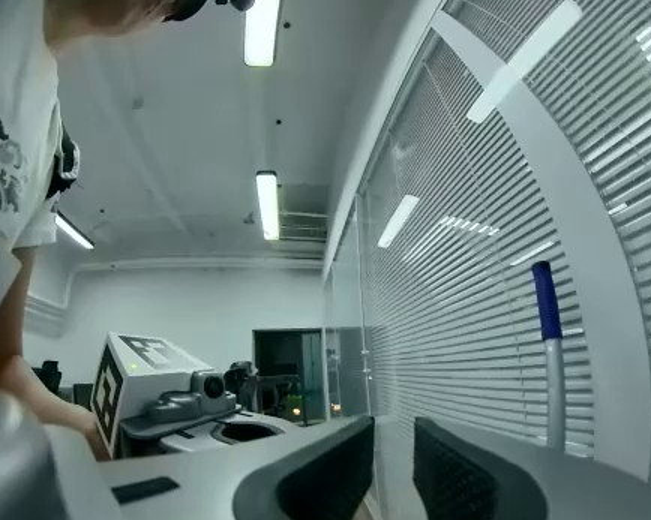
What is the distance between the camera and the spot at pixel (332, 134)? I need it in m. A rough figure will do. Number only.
2.9
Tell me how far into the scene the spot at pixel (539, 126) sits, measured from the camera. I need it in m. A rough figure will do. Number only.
0.3
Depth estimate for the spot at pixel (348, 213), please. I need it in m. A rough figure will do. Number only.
2.1
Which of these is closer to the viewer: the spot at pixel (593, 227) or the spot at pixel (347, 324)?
spot at pixel (593, 227)
